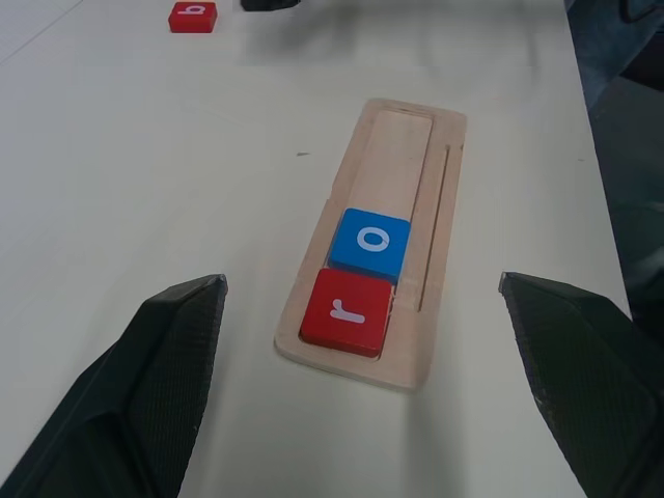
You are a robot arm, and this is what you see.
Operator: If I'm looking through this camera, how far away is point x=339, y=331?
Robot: About 0.139 m.
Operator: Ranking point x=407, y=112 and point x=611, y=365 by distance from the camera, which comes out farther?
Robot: Point x=407, y=112.
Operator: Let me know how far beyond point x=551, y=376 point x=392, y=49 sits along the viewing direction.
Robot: About 0.194 m.
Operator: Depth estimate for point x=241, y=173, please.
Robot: About 0.198 m.
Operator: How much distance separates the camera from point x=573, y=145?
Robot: About 0.218 m.
